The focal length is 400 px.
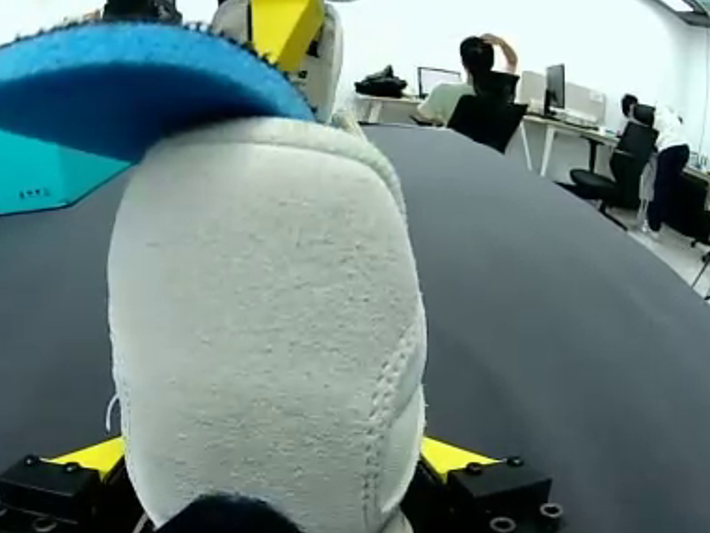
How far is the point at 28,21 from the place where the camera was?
2061 mm

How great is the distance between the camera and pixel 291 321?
0.052 m

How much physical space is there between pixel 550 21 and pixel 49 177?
12.784 feet

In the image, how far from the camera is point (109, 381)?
0.155 meters

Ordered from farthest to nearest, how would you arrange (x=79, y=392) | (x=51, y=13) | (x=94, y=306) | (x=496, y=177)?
1. (x=51, y=13)
2. (x=496, y=177)
3. (x=94, y=306)
4. (x=79, y=392)

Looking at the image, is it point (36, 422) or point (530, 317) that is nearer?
point (36, 422)

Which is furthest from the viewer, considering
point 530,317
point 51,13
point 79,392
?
point 51,13

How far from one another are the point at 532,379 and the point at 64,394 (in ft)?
0.767

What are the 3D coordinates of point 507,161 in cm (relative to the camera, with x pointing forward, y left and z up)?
(69.8, -29.8, 20.0)

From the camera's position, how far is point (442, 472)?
78mm

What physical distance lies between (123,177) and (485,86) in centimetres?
191.7

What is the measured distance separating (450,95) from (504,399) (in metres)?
2.406

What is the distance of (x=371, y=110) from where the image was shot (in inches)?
106.84

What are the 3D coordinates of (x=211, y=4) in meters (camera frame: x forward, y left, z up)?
(2.481, 1.013, 2.120)

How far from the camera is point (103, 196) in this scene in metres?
0.407

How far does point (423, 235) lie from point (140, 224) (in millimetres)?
297

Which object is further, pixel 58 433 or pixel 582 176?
pixel 582 176

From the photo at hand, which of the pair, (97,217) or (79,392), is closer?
(79,392)

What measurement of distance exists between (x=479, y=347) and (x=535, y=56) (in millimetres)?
3679

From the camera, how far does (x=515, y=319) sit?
0.232 meters

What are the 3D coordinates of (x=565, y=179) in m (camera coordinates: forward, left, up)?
(3.475, -2.138, 0.866)

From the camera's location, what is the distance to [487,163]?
0.653 m

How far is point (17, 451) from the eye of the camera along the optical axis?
0.348ft
